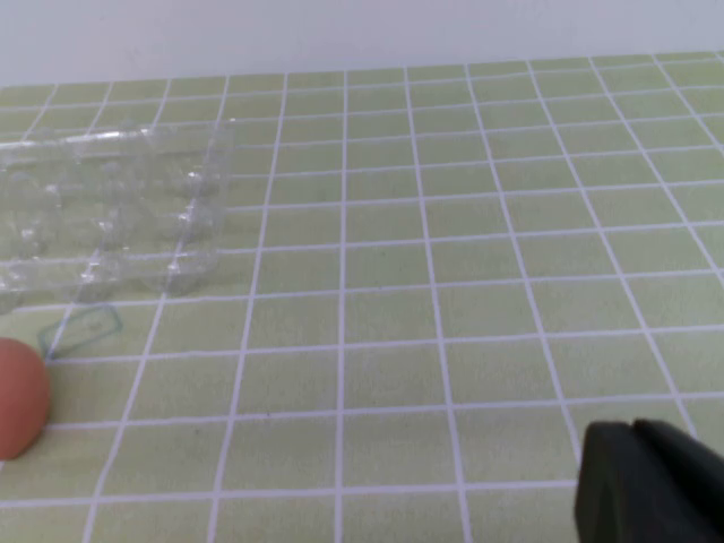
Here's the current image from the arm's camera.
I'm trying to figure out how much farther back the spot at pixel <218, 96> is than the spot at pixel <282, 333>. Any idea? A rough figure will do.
Approx. 194 mm.
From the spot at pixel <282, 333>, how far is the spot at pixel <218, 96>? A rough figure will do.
Approx. 268 mm.
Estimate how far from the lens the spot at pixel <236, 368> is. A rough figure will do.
Approx. 327 mm.
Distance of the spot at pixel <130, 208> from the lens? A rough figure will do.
Approx. 428 mm.
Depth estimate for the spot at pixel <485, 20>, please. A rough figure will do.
Approx. 538 mm.
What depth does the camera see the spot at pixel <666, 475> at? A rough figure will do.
Approx. 95 mm.
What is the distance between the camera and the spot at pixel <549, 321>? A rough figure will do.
Approx. 340 mm.
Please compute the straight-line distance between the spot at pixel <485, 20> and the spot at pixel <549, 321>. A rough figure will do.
Approx. 299 mm.
